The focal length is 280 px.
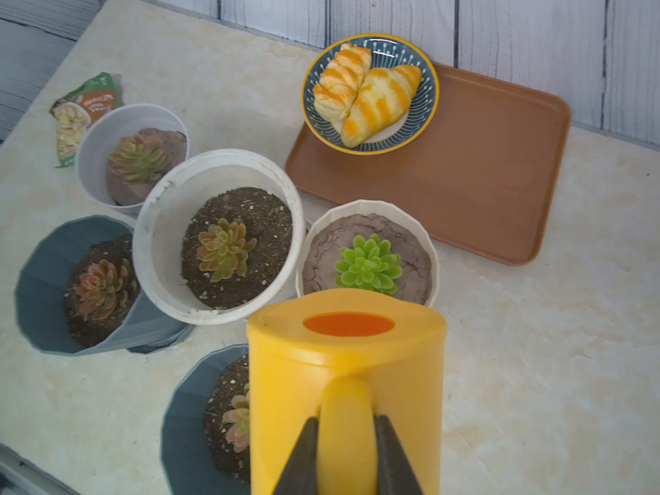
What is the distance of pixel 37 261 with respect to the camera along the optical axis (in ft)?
1.03

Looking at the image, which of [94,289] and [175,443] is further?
[94,289]

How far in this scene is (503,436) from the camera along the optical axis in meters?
0.31

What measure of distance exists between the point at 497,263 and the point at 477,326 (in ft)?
0.28

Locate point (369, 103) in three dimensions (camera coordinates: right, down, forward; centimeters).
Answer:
(5.6, -18.5, 39.2)

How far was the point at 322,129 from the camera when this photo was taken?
432mm

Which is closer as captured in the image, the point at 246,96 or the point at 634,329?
the point at 634,329

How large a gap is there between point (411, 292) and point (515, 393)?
0.683 ft

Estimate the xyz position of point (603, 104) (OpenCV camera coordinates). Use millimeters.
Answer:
(378, -184, 371)

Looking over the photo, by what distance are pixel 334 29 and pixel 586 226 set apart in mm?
477

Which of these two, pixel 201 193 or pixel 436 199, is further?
pixel 436 199

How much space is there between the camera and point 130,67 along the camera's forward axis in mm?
563

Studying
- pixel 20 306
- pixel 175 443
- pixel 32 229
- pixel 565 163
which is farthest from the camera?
pixel 32 229

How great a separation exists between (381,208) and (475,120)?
0.870 ft

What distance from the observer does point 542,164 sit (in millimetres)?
391

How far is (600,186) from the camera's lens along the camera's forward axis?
37.8cm

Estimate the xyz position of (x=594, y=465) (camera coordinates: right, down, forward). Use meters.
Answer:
(0.307, 0.235, 0.288)

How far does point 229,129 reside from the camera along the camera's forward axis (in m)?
0.49

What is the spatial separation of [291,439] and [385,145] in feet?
1.28

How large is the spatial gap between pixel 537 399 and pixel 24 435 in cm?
67.3

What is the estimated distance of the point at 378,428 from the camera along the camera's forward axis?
2.91 inches

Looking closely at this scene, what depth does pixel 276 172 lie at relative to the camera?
0.29 m

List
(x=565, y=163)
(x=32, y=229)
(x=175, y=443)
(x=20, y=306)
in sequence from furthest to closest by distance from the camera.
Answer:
(x=32, y=229) → (x=565, y=163) → (x=20, y=306) → (x=175, y=443)
